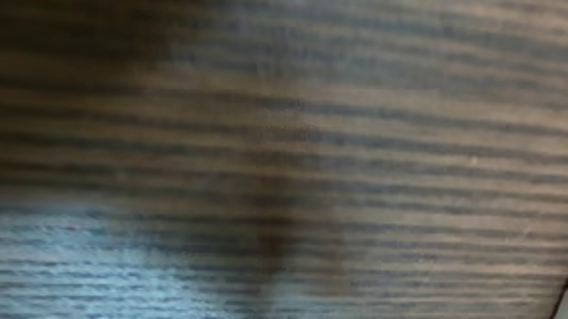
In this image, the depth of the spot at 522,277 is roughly 0.112 m.
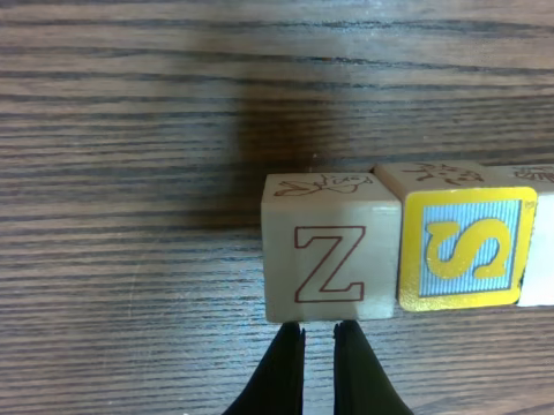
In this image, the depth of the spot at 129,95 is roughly 0.102 m.
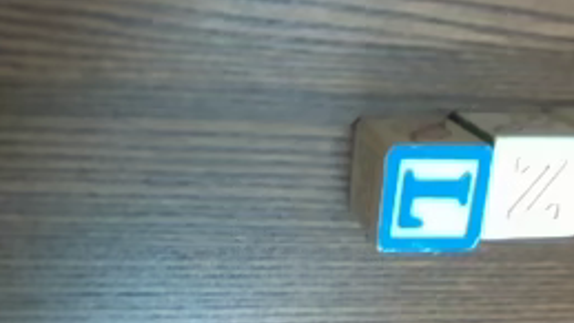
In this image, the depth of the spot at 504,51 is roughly 0.216 m.
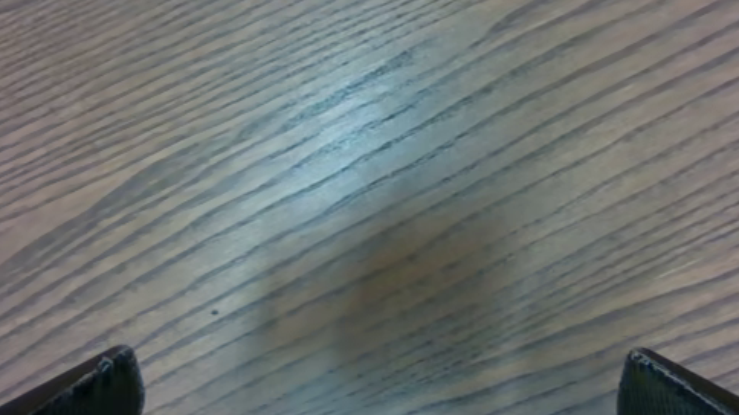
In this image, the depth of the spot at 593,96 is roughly 0.185 m.
